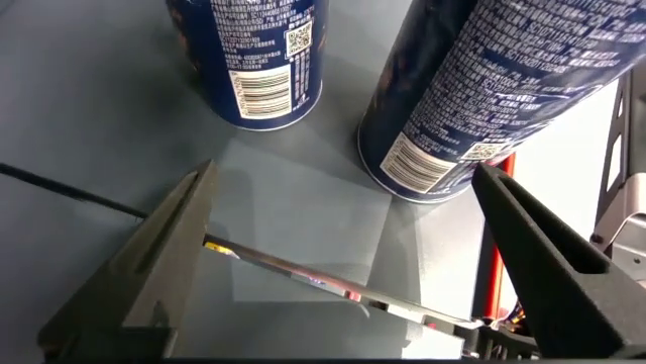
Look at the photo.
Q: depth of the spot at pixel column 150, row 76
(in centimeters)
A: 18.4
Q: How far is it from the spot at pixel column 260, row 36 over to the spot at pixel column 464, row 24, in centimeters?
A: 6.8
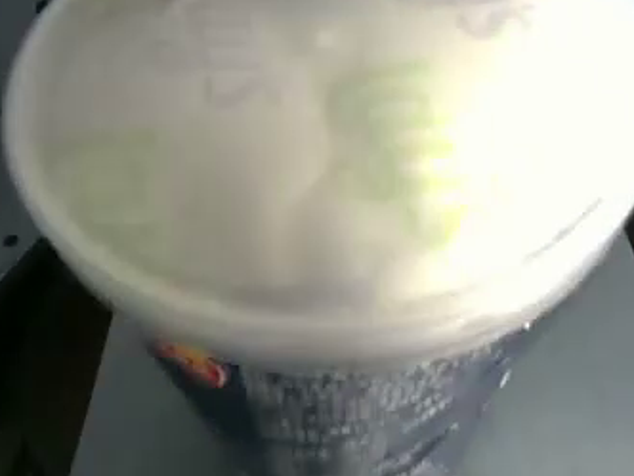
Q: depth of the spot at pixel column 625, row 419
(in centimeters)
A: 24.0
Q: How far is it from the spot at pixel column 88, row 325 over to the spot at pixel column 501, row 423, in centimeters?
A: 18.5
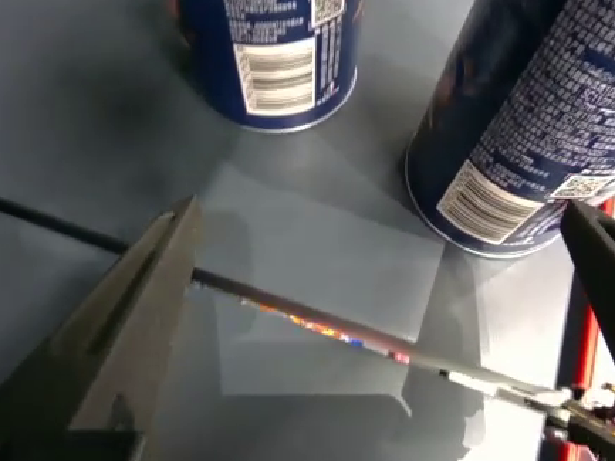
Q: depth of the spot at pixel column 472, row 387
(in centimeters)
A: 14.9
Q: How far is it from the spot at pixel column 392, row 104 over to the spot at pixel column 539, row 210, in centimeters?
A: 8.2
